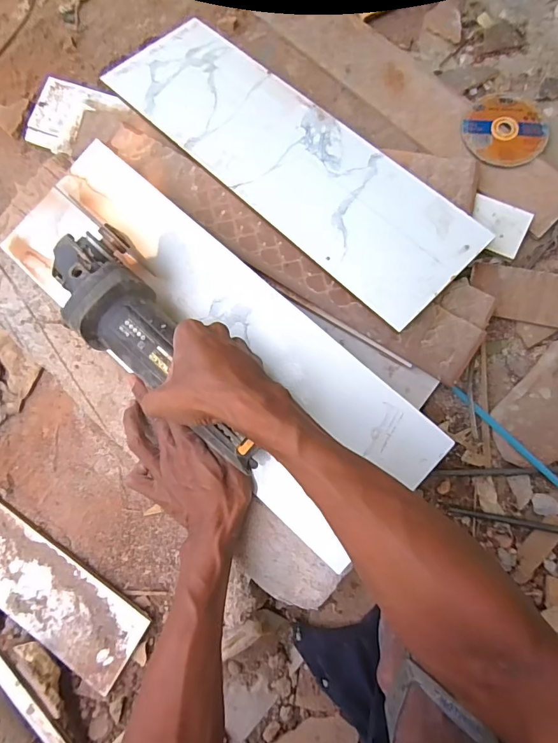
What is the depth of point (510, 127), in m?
0.514
